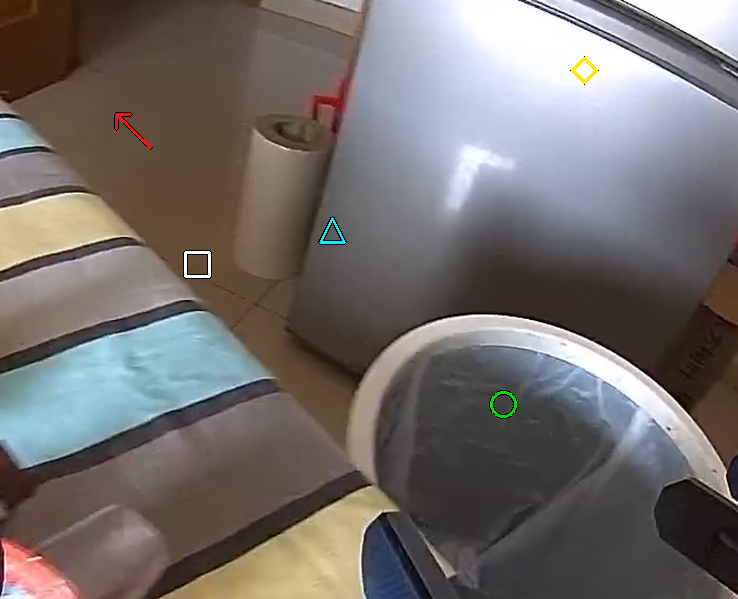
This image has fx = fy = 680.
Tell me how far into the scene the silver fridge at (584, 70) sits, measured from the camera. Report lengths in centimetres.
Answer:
65.5 centimetres
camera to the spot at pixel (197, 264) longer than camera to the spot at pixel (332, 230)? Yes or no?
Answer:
yes
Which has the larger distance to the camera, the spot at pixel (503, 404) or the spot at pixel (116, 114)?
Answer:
the spot at pixel (116, 114)
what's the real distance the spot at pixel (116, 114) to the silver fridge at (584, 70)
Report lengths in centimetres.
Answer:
118.4 centimetres
